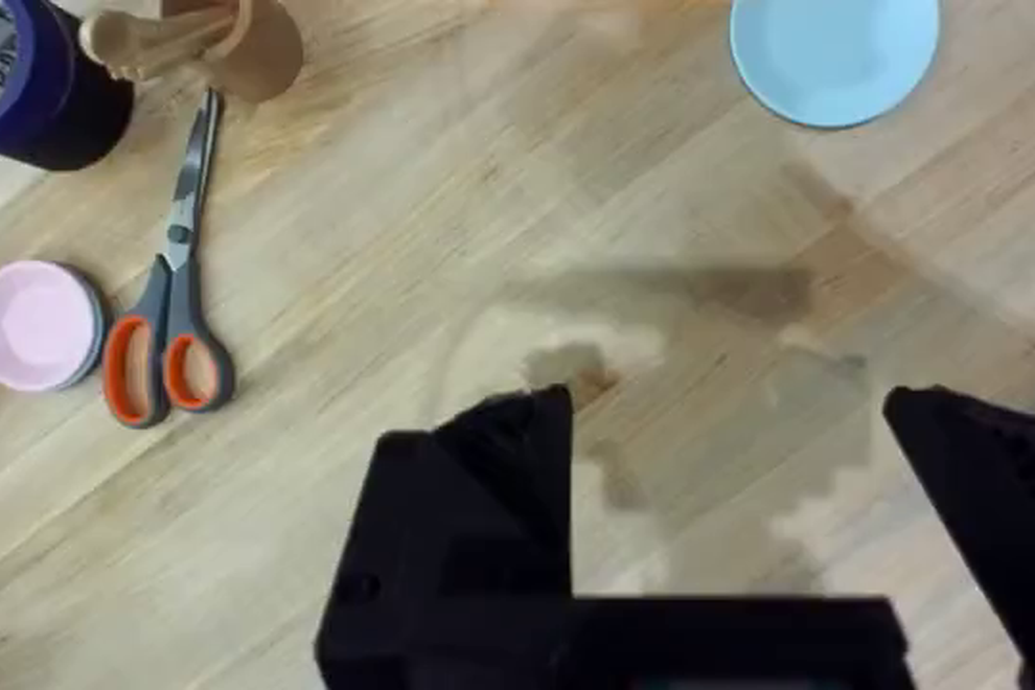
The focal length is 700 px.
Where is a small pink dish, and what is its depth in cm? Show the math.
Position in the image: (33, 321)
Opposite edges: (37, 261), (37, 391)
Span in pixels = 391 - 261 = 130 px
Real span ≈ 7.9 cm
Distance = focal length × real span / span in pixels = 700 × 7.9 / 130 = 42.5 cm
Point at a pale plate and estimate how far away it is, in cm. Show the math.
Position in the image: (836, 54)
Opposite edges: (735, 64), (930, 64)
Span in pixels = 930 - 735 = 195 px
Real span ≈ 10.7 cm
Distance = focal length × real span / span in pixels = 700 × 10.7 / 195 = 38.4 cm
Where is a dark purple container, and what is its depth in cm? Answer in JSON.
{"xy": [33, 87], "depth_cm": 37.0}
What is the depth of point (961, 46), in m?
0.396
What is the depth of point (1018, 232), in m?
0.392
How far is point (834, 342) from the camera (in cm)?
40.0
